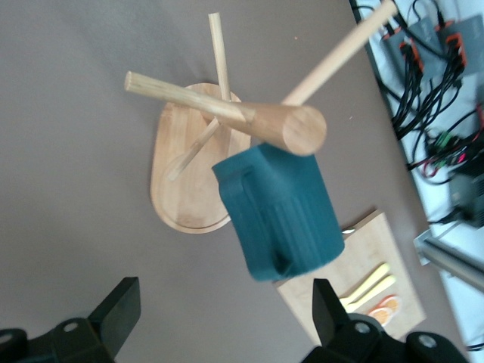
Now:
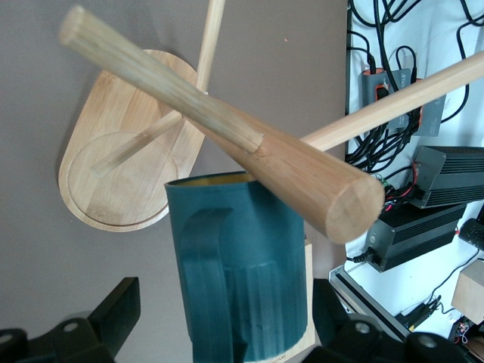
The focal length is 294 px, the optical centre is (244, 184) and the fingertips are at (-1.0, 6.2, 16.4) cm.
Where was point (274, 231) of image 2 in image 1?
[288, 174]
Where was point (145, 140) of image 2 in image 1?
[197, 147]
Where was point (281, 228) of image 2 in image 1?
[293, 171]
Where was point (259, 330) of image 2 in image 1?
[296, 247]
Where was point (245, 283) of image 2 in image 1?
[276, 215]
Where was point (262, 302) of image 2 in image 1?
[293, 227]
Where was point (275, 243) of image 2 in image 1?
[291, 184]
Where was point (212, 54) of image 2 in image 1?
[224, 68]
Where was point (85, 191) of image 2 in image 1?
[171, 205]
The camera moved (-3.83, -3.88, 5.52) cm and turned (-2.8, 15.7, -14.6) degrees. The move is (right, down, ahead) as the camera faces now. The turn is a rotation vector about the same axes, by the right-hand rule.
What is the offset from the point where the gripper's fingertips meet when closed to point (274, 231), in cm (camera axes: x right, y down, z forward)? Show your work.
In image 1: (288, 174)
Lens distortion: small
Without the rotation = (288, 174) rotated by (2.8, -15.7, 14.6) degrees = (211, 161)
Disparity in y = 161 − 231 = -70 px
Pixels from centre = 161 − 184 = -23 px
Depth = (focal length × move down − pixels from centre × move ahead) / disparity = (294 × (-3.88) − (-23) × 5.52) / (-70) = (-1140.72 − (-126.96)) / (-70) = -1013.76 / (-70) = 14.5 cm
Right of the camera = (x − centre x) × depth / focal length = (274 − 244) × 14.5 / 294 = 1.5 cm
Down from the camera = (y − centre y) × depth / focal length = (231 − 184) × 14.5 / 294 = 2.3 cm
From the fingertips = (right, down, depth) − fingertips = (1.5, 2.3, 14.5) − (-1.0, 6.2, 16.4) = (2.5, -3.9, -1.9) cm
Between the fingers? no
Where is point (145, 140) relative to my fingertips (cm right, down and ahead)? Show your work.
In image 1: (197, 147)
Lens distortion: small
Without the rotation = (197, 147) rotated by (2.8, -15.7, 14.6) degrees = (123, 106)
Disparity in y = 106 − 140 = -34 px
Pixels from centre = 106 − 184 = -78 px
Depth = (focal length × move down − pixels from centre × move ahead) / disparity = (294 × (-3.88) − (-78) × 5.52) / (-34) = (-1140.72 − (-430.56)) / (-34) = -710.16 / (-34) = 20.9 cm
Right of the camera = (x − centre x) × depth / focal length = (145 − 244) × 20.9 / 294 = -7.0 cm
Down from the camera = (y − centre y) × depth / focal length = (140 − 184) × 20.9 / 294 = -3.1 cm
From the fingertips = (right, down, depth) − fingertips = (-7.0, -3.1, 20.9) − (-1.0, 6.2, 16.4) = (-6.0, -9.3, 4.5) cm
Between the fingers? no
